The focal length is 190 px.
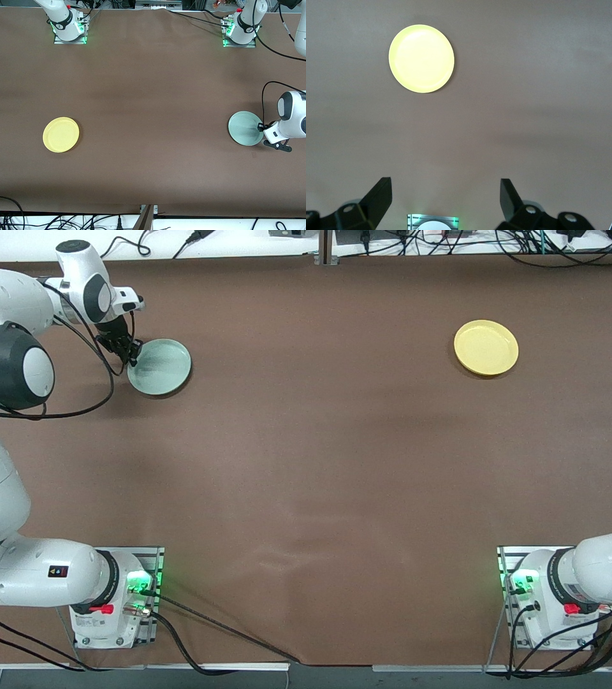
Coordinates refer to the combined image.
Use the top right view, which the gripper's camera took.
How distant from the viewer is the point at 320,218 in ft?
0.344

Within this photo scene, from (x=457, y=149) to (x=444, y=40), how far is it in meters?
0.335

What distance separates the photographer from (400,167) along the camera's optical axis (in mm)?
632

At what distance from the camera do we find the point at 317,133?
601mm

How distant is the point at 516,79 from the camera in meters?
0.546

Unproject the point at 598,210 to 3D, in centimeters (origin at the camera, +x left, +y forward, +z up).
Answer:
(-50.2, 66.7, -34.2)

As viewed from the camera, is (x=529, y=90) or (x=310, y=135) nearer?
(x=529, y=90)

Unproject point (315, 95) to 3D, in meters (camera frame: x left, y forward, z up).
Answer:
(0.448, 0.567, 0.062)

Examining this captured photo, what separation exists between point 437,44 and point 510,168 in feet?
1.509

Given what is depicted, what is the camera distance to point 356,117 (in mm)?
585

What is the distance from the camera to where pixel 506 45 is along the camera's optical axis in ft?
1.706

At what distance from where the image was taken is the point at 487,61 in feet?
1.748

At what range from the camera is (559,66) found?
1.751ft

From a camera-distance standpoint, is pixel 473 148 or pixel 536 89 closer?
pixel 536 89

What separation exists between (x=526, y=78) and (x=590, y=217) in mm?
579

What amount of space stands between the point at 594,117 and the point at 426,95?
526 millimetres

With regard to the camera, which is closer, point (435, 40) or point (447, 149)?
point (435, 40)
